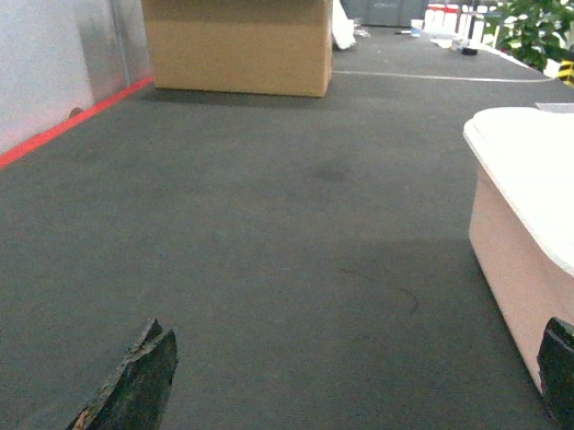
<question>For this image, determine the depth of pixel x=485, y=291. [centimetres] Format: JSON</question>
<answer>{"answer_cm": 44.4}</answer>
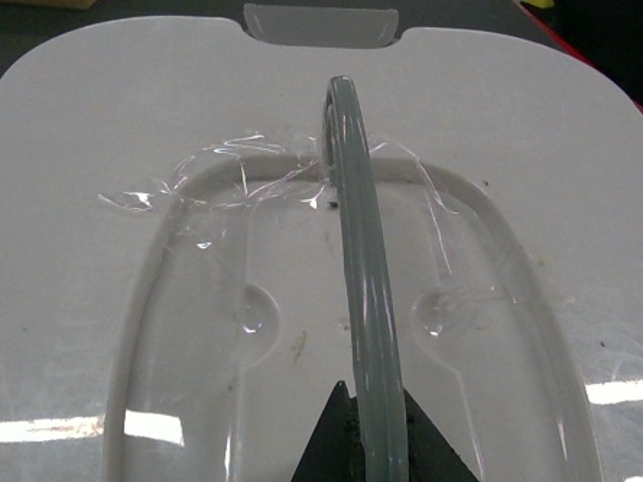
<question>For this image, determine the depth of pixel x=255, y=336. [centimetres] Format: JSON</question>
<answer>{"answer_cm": 13.8}</answer>
